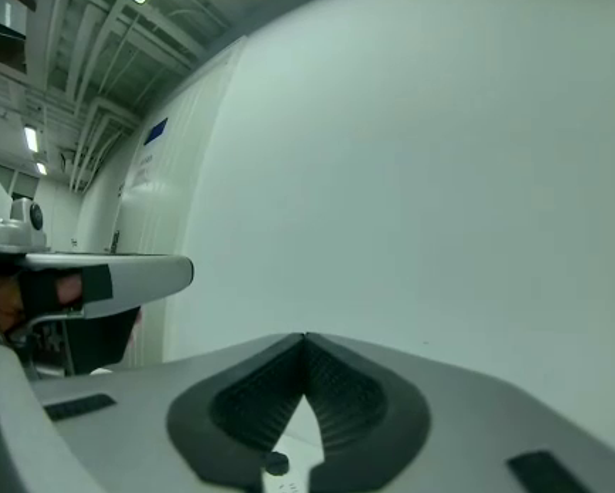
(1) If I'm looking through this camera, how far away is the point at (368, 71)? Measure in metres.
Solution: It's about 0.370 meters away.
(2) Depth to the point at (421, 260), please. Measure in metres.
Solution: 0.272 meters.
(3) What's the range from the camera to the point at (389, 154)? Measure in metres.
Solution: Estimated at 0.319 meters.
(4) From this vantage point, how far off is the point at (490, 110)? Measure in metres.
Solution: 0.245 meters, roughly.
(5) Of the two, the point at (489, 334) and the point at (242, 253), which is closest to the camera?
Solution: Looks like the point at (489, 334).
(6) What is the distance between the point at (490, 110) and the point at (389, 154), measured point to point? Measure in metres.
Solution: Approximately 0.194 meters.
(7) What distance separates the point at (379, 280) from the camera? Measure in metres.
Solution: About 0.294 meters from the camera.
